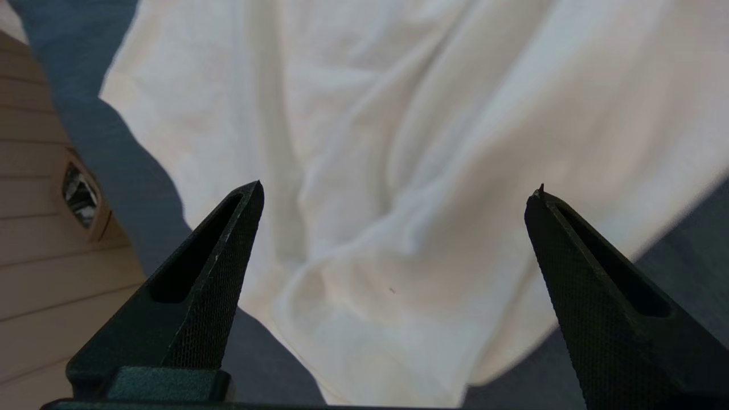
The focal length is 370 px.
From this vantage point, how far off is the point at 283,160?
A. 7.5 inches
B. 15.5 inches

A

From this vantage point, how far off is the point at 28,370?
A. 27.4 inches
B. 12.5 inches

A

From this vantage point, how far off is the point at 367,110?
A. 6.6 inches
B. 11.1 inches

A

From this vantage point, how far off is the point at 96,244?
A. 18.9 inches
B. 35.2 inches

B

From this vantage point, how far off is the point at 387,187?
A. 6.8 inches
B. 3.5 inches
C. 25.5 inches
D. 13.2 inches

A

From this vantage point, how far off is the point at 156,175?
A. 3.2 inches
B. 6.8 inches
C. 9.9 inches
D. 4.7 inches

C

